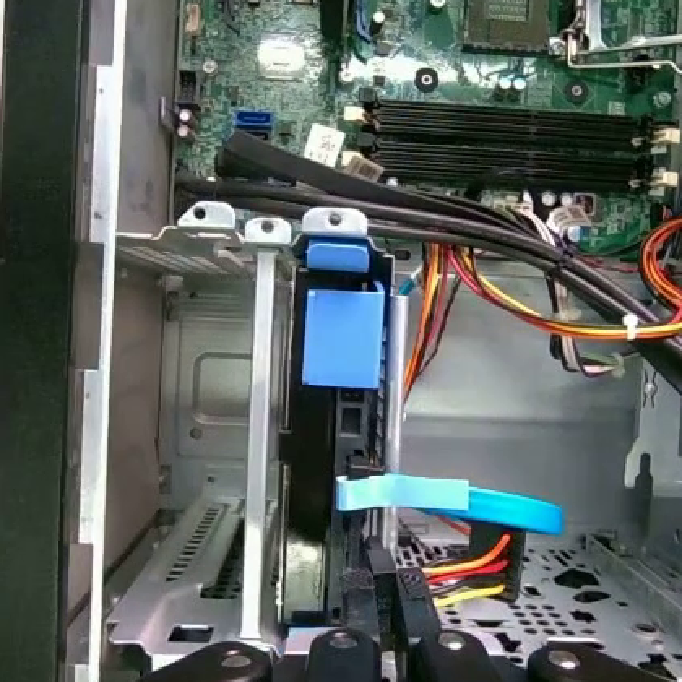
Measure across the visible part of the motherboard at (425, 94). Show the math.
Physical size ~ 24.1 cm
Edges: (178, 90), (672, 99)
Apparent size = sqrt((672 - 178)**2 + (99 - 90)**2) = 494 px
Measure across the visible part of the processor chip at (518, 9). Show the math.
Physical size ~ 4.1 cm
Edges: (467, 6), (549, 12)
Apparent size = sqrt((549 - 467)**2 + (12 - 6)**2) = 82 px
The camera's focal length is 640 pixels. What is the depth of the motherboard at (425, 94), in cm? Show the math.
Depth = focal length * physical size / apparent size = 640 * 24.1 / 494 = 31.2 cm
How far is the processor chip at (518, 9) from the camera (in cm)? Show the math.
Depth = focal length * physical size / apparent size = 640 * 4.1 / 82 = 32.0 cm
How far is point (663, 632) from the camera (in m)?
0.237
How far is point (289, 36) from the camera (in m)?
0.309
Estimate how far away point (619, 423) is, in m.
0.337
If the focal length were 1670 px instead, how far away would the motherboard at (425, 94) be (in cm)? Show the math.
Depth = focal length * physical size / apparent size = 1670 * 24.1 / 494 = 81.5 cm
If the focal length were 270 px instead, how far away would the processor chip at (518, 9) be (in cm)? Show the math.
Depth = focal length * physical size / apparent size = 270 * 4.1 / 82 = 13.5 cm
